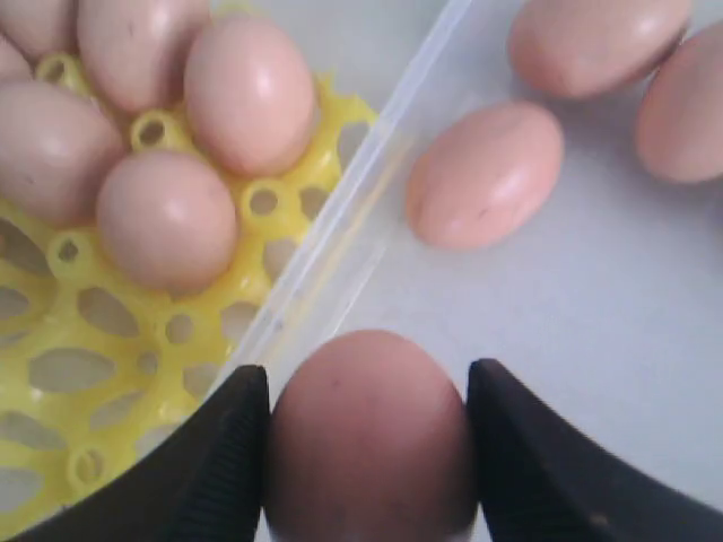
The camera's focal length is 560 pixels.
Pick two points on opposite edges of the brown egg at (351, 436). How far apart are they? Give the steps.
True size ~ 3.7 cm
Endpoints: (270, 436), (470, 436)
Size in the image = 470 - 270 = 200 px
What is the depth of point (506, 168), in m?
0.180
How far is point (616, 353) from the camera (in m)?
0.200
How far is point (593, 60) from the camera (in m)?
0.187
